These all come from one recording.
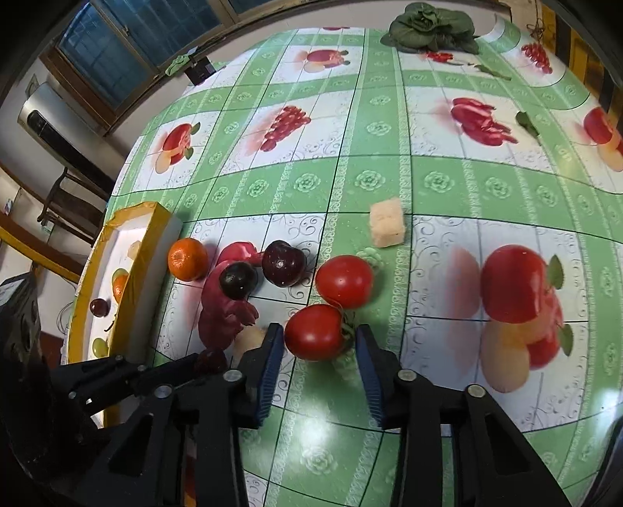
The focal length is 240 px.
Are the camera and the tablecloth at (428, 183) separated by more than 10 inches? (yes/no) no
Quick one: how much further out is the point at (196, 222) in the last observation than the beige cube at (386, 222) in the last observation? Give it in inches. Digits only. 3.7
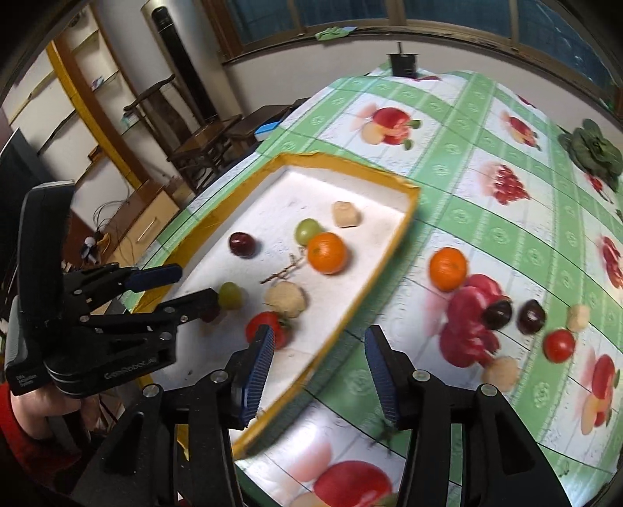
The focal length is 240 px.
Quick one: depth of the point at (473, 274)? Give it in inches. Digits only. 7.4
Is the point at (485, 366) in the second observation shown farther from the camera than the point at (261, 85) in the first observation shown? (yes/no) no
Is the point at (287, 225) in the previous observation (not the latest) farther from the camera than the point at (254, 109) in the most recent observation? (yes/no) no
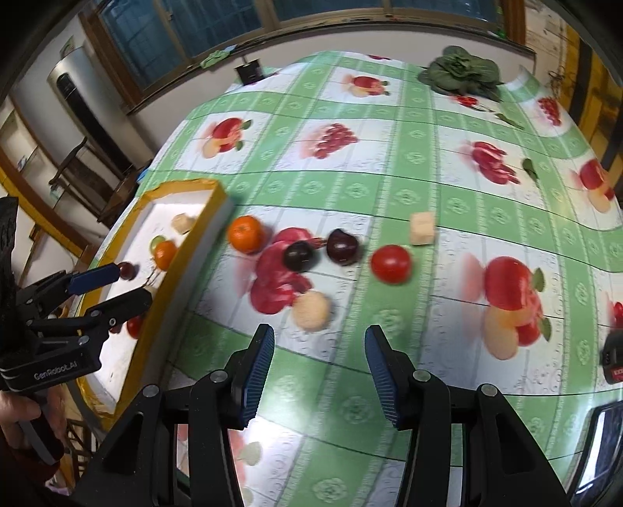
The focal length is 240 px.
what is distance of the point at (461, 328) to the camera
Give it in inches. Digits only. 6.0
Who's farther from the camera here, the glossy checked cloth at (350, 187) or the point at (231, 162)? point at (231, 162)
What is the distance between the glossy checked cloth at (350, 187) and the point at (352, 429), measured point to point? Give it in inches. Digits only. 8.7
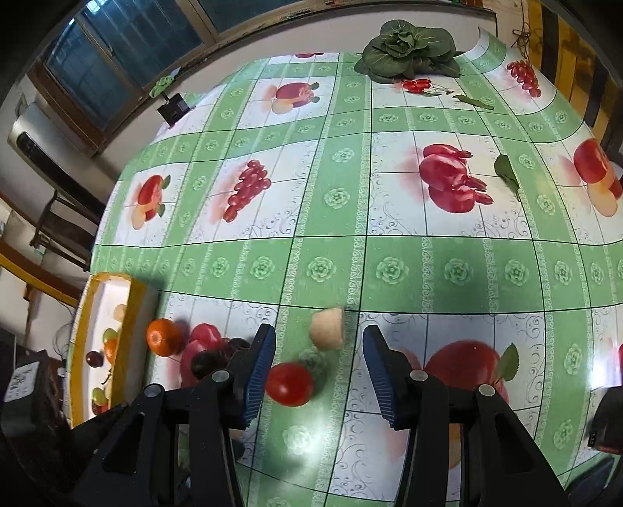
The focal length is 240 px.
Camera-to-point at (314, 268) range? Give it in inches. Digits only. 7.2
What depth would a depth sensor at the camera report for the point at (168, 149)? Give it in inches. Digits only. 12.0
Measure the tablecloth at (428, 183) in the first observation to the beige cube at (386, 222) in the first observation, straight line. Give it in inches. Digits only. 2.4
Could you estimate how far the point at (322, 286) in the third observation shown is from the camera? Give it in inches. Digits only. 7.7
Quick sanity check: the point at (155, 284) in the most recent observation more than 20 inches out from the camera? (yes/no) no
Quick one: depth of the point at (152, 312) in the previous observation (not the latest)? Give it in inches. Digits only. 6.7
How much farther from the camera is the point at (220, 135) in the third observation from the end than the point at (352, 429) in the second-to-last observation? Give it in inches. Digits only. 42.7
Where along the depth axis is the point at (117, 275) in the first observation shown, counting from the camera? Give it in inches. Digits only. 8.2
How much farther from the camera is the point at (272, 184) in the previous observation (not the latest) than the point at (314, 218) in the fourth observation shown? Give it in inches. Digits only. 2.8
